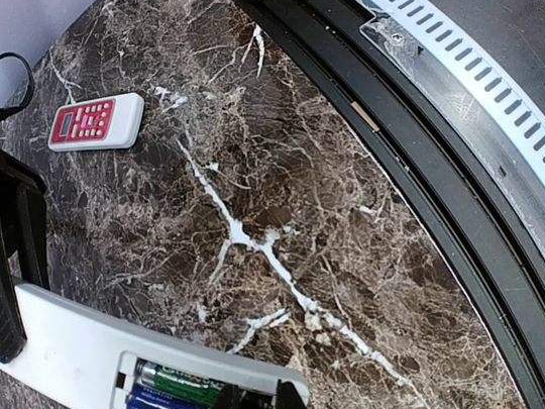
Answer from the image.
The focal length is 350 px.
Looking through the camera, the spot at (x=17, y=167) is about 5.7 in away.
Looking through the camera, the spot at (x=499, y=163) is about 7.9 in away.
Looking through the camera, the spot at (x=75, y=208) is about 12.5 in away.
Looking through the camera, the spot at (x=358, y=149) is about 9.3 in away.
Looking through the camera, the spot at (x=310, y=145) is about 9.8 in away.
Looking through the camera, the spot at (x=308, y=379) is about 8.5 in away.
